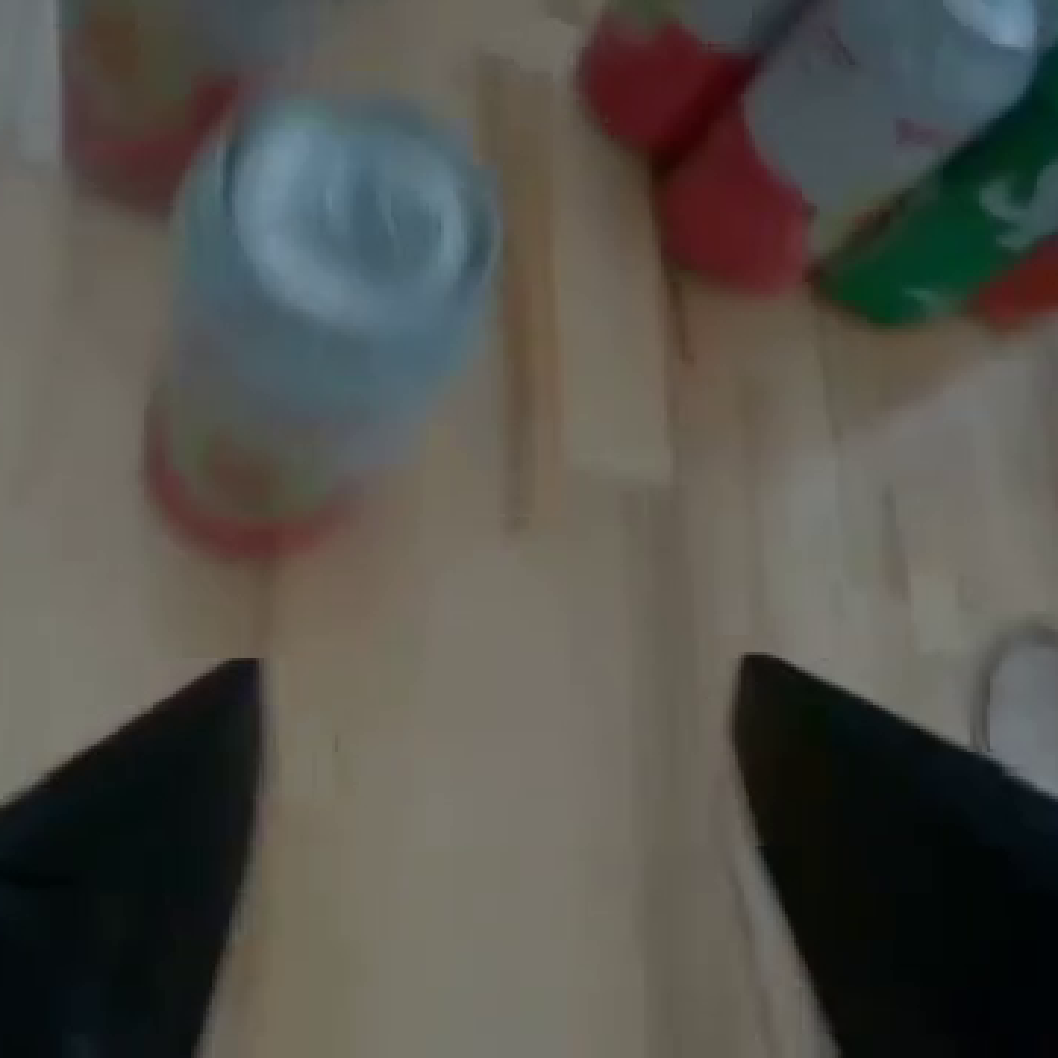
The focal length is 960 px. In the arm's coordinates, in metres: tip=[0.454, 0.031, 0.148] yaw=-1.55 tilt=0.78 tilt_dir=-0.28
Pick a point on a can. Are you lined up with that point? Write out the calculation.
Can: pixel (321, 295)
Going straight down, the gripper lands at: (264, 817)
Offset right in the image ≈ -0.011 m, after correcting for the viewing angle (in raw pixels, the point is right of the landing spot)
Offset up in the image ≈ 0.082 m
Image right, in the arm's axes = (cos(yaw), sin(yaw)) = (cos(-1.55), sin(-1.55)) = (0.021, -1.000)
Image up, in the arm's axes = (-sin(yaw), cos(yaw)) = (1.000, 0.021)
Move = offset right · image right + offset up · image up = -0.011 · (0.021, -1.000) + 0.082 · (1.000, 0.021) = (0.082, 0.013) m
Goal = tip + move = (0.454, 0.031) + (0.082, 0.013) = (0.536, 0.044) m
Length of the move = √(0.082² + 0.013²) = 0.083 m
Lined up (within 0.02 m)? 0.083 ≥ 0.02, so no
